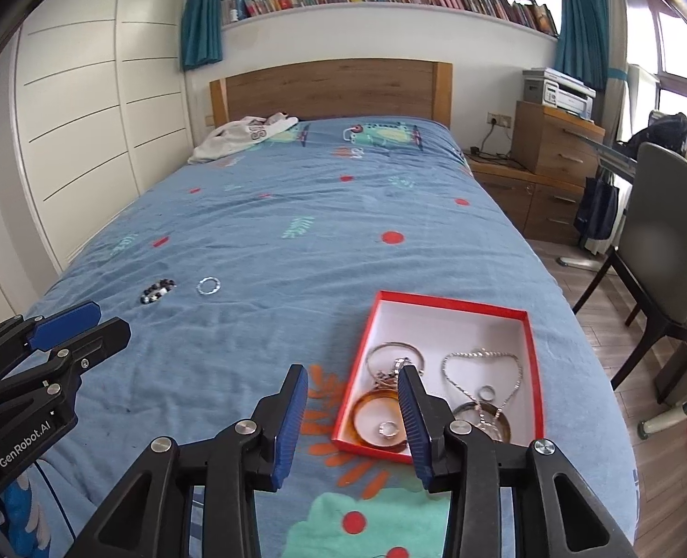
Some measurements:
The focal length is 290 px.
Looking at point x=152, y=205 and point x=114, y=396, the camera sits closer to point x=114, y=396.
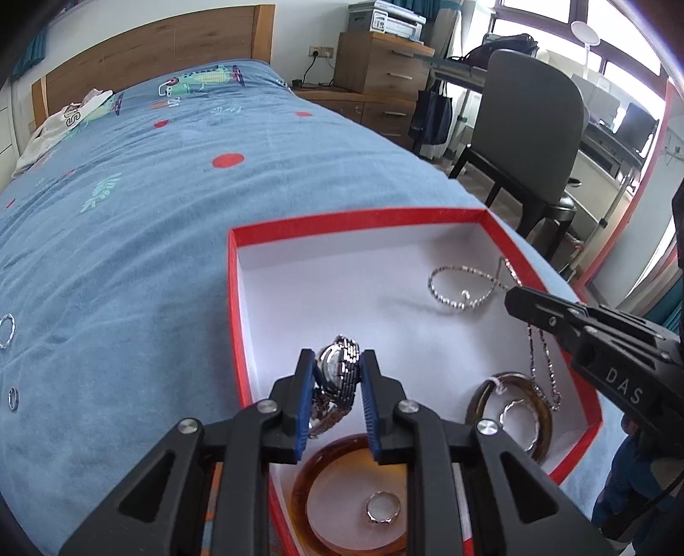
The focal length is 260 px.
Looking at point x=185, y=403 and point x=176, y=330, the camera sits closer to point x=185, y=403.
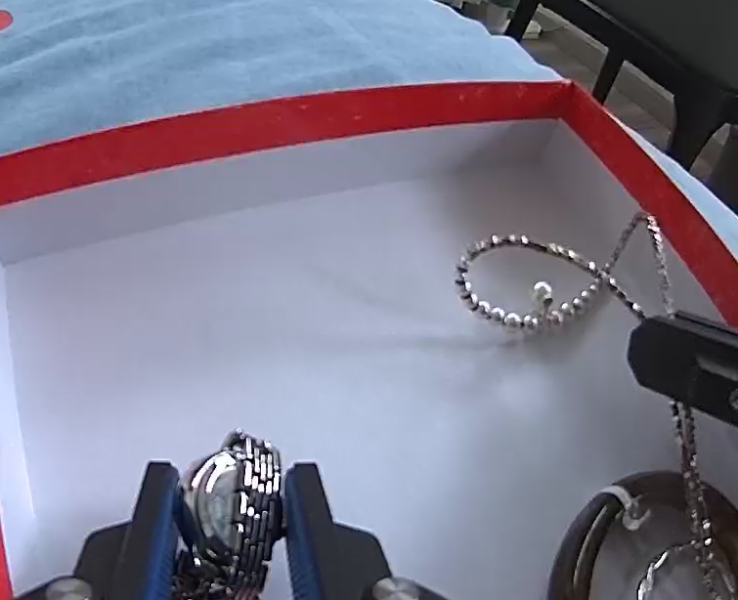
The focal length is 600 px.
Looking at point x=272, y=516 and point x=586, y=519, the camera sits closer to point x=272, y=516.
